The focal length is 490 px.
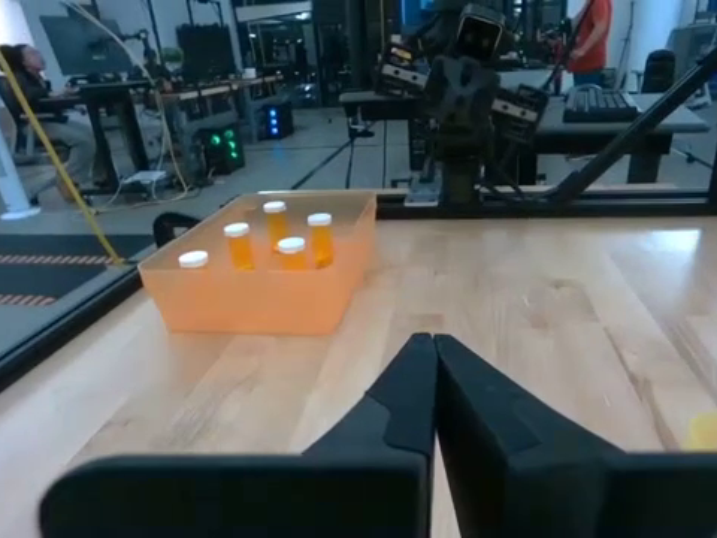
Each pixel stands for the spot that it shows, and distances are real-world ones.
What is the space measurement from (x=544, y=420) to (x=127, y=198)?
173.63 inches

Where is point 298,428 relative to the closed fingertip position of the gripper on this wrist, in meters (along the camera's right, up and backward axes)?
(-0.058, -0.087, -0.221)

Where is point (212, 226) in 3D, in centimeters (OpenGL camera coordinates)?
(-16.6, 4.9, -56.9)

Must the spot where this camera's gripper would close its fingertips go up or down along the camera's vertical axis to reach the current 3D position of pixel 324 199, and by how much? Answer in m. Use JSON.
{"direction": "up", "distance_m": 0.112}

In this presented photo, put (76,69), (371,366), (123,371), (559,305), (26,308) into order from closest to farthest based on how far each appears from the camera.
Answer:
(371,366), (123,371), (559,305), (26,308), (76,69)

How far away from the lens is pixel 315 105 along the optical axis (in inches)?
186.34

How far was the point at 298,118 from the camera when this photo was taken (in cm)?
481.6

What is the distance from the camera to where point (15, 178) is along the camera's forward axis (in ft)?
13.141

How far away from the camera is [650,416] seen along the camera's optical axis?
0.304 m

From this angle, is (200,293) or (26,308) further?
(26,308)

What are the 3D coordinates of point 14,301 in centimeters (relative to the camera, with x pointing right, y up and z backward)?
(-178.8, -16.7, -262.3)

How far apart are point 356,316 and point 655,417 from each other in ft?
0.849

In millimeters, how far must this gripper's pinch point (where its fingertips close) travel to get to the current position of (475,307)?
362

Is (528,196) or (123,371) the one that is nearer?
(123,371)

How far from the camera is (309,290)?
41.4 cm

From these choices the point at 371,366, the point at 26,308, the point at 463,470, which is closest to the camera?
the point at 463,470

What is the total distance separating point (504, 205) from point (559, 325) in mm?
298

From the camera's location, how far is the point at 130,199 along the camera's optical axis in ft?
13.211

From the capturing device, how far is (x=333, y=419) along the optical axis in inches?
13.15

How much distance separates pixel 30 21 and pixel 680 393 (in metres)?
4.765

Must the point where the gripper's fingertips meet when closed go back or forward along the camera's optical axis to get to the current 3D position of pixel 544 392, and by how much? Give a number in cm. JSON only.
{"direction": "forward", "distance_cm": 22.8}

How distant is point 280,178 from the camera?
3.963 m

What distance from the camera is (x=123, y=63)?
3.787 meters

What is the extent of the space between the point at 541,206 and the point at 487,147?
11.3cm

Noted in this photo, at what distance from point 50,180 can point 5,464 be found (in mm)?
4878

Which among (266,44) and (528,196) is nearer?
(528,196)

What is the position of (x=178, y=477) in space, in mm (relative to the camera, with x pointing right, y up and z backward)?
(-13, -15, -36)
